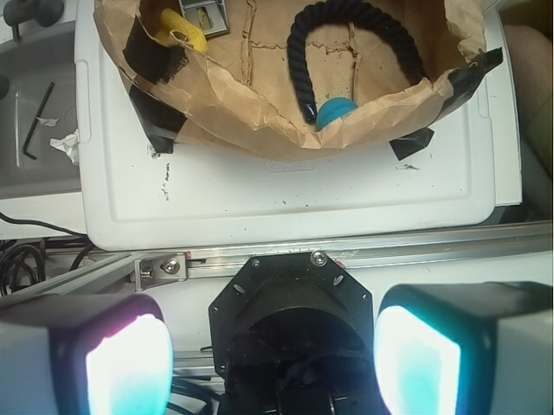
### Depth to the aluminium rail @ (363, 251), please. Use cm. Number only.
27

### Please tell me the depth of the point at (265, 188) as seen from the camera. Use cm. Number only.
28

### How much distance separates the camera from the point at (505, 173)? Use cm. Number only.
27

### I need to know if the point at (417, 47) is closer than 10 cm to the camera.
no

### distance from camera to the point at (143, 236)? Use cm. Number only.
28

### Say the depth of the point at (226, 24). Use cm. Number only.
28

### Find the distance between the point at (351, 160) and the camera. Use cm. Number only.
28

